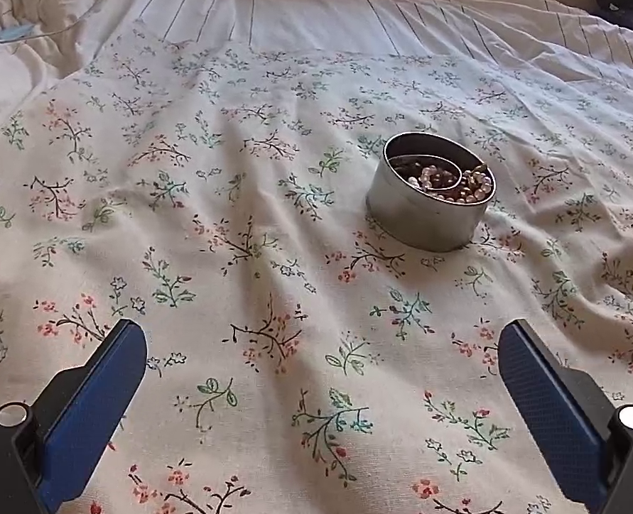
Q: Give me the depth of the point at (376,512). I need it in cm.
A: roughly 16.4 centimeters
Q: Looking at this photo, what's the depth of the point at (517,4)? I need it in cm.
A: roughly 76.1 centimeters
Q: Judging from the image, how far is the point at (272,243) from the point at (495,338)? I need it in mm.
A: roughly 164 millimeters
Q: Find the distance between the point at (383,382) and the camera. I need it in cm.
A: roughly 24.0 centimeters
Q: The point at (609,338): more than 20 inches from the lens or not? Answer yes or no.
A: no
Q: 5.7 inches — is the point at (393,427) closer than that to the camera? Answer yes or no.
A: no
